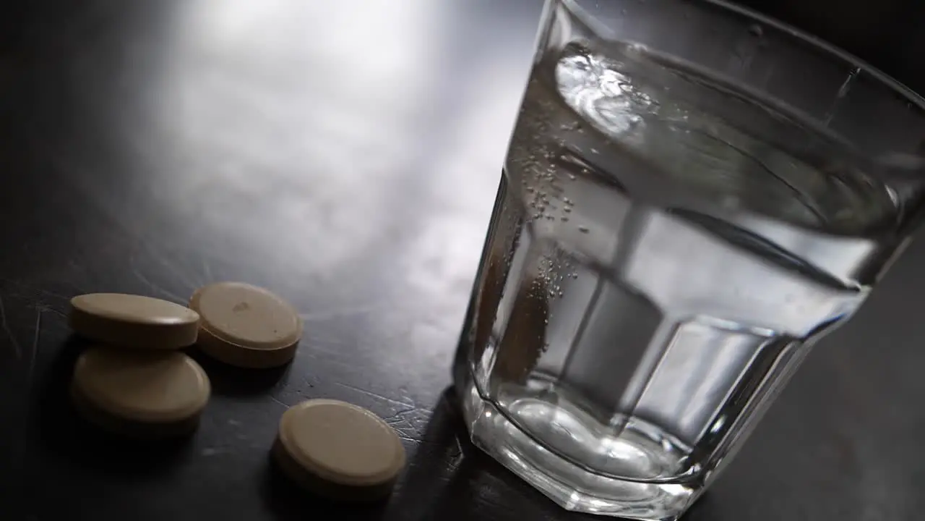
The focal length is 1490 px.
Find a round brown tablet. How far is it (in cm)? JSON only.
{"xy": [141, 391], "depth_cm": 22.9}
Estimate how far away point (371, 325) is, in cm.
28.0
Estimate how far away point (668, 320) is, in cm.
24.0
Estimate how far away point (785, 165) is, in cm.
24.6
